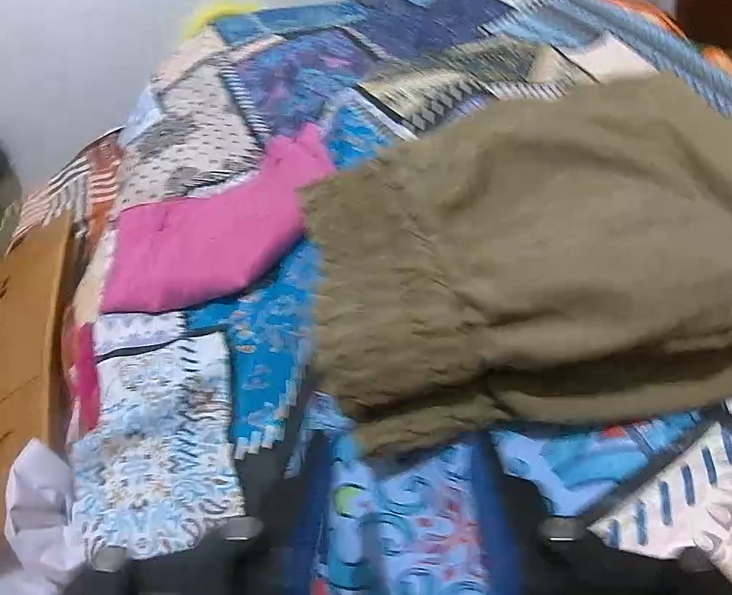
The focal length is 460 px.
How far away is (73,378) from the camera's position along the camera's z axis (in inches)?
16.90

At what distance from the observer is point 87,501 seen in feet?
0.747

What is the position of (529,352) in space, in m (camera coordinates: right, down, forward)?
(0.050, 0.016, 0.132)

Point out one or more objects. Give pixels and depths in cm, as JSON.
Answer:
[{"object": "patchwork bedspread", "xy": [414, 584], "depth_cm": 12.9}, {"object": "pink garment", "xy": [206, 242], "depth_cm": 40.1}]

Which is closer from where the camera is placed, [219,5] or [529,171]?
[529,171]

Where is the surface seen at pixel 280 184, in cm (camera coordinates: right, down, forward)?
(-7.8, -10.3, 40.1)

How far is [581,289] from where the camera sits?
5.19 inches

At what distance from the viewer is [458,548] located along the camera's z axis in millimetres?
131

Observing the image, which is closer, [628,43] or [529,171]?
[529,171]

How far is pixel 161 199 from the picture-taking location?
0.497 metres

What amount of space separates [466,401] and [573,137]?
152 mm

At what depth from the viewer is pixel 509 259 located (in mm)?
150

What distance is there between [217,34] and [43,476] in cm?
68.2

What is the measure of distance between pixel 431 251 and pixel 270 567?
12.7 cm

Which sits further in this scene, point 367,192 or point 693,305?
point 367,192

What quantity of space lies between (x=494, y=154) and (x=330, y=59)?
0.471 metres

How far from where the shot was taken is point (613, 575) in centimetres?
5.9

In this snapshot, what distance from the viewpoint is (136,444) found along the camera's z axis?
0.862 ft
